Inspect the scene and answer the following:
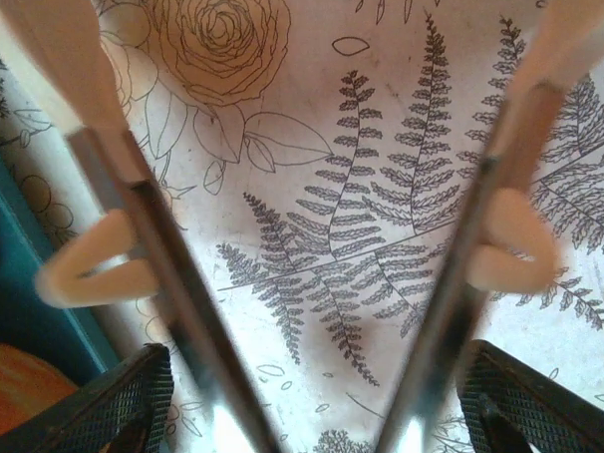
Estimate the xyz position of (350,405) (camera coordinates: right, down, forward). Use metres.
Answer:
(0.017, 0.064, 0.136)

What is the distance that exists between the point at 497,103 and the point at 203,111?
0.260ft

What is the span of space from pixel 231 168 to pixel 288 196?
0.019 metres

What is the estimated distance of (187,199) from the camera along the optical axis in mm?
120

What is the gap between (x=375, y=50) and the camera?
0.099m

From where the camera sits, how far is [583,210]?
105mm

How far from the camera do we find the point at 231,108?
0.358 feet

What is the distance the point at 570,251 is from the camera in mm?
109

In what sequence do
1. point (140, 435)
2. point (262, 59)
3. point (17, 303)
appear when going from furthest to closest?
1. point (17, 303)
2. point (262, 59)
3. point (140, 435)

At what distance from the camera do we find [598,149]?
9.9 cm

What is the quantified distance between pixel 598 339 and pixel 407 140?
0.282 feet

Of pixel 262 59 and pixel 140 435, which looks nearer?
pixel 140 435

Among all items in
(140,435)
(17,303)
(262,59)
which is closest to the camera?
(140,435)

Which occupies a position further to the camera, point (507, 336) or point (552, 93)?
point (507, 336)

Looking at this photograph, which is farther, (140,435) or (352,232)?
(352,232)

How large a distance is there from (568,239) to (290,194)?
8.0cm

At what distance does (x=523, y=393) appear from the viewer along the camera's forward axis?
0.221ft

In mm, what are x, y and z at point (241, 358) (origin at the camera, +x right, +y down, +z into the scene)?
(-21, 47, 136)

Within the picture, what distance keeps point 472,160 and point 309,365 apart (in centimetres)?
8.4

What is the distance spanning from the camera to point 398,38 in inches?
3.85

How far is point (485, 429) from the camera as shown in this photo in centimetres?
8.0

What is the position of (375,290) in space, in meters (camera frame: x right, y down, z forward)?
(0.023, 0.020, 0.121)
